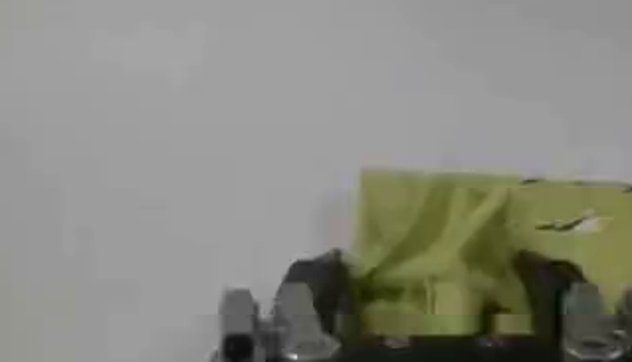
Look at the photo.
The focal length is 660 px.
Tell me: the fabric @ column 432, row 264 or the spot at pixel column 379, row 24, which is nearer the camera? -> The fabric @ column 432, row 264, by the look of it.
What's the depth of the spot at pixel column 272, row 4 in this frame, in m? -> 0.436 metres, roughly.
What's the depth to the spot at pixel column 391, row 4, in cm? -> 43.2 centimetres from the camera.
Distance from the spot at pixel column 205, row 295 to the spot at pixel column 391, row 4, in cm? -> roughly 26.9 centimetres
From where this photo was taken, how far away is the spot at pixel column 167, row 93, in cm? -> Roughly 34.5 centimetres.
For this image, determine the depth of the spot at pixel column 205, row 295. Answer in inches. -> It's 9.2 inches away.
